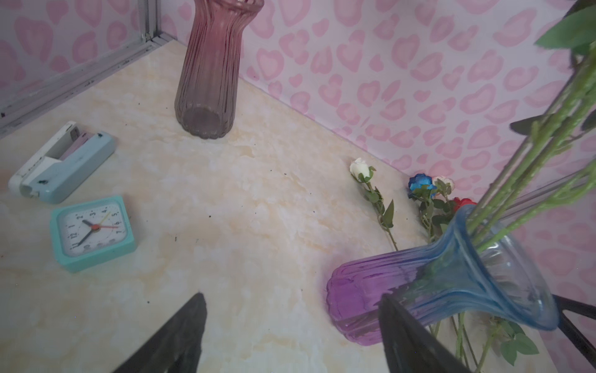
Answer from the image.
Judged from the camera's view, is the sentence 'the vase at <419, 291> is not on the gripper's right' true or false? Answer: false
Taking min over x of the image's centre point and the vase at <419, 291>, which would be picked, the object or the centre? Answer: the centre
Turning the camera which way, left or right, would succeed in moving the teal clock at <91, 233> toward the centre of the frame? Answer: left
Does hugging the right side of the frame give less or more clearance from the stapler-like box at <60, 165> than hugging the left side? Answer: more
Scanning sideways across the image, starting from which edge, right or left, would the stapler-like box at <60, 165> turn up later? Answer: right
